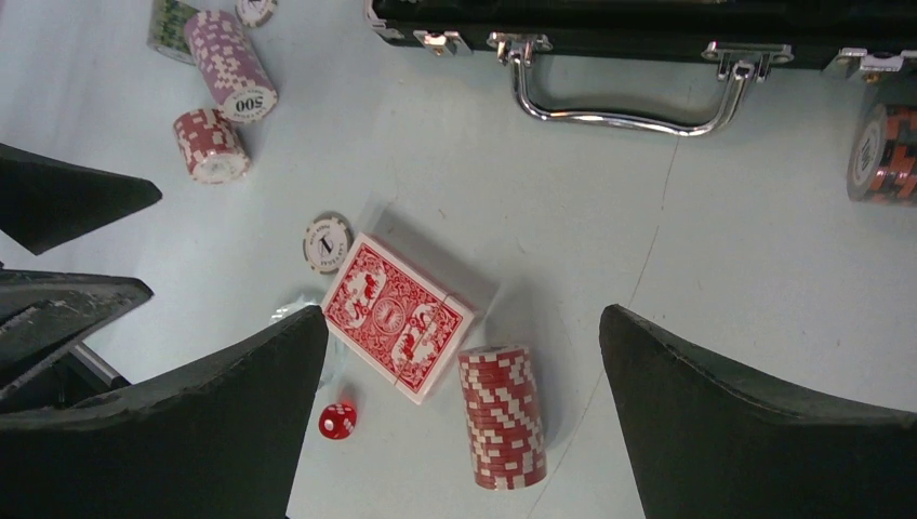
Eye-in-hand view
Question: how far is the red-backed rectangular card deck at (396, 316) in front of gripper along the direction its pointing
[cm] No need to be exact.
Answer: It's 7 cm.

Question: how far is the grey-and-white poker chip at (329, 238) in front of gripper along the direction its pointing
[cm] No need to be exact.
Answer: It's 13 cm.

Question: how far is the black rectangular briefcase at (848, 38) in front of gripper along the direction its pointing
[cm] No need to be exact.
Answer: It's 10 cm.

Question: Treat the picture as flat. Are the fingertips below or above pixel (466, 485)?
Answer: In the picture, the fingertips are above pixel (466, 485).

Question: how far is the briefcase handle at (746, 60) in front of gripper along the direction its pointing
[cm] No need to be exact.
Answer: It's 11 cm.

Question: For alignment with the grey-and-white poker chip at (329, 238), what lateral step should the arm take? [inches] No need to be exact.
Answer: Around 4 in left.

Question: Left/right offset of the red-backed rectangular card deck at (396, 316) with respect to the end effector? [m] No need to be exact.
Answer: Maybe 0.04 m left.

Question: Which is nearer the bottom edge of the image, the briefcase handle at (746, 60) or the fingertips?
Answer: The fingertips are nearer the bottom of the image than the briefcase handle at (746, 60).

